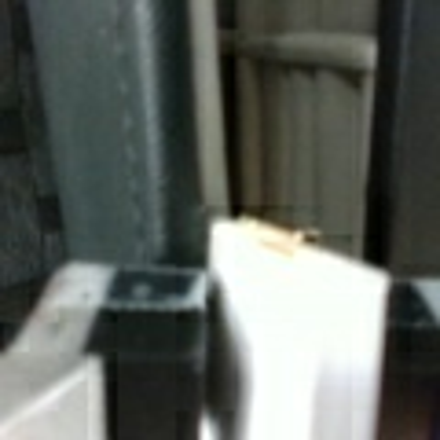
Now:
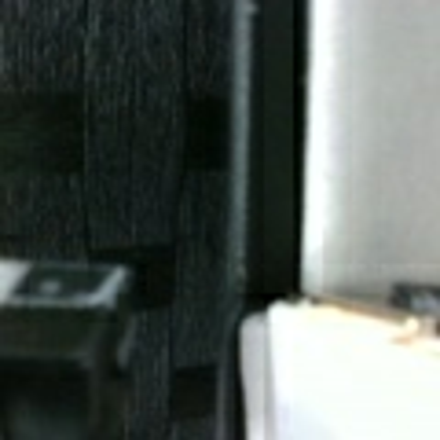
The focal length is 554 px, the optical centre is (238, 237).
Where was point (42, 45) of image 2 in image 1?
out of view
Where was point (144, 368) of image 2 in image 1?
out of view
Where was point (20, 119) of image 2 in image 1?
out of view
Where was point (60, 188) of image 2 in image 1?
out of view
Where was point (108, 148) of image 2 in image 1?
out of view
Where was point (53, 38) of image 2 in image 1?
out of view
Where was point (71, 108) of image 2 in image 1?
out of view
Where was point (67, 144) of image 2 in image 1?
out of view
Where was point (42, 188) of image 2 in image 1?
out of view
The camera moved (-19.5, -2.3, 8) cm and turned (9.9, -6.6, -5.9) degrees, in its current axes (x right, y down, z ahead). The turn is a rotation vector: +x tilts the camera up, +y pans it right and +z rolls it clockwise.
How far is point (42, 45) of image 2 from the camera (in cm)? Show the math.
Match in image 1: out of view, so can't triangulate
Depth ≈ 18.7 cm
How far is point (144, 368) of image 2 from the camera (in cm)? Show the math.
Match in image 1: out of view, so can't triangulate
Depth ≈ 24.2 cm
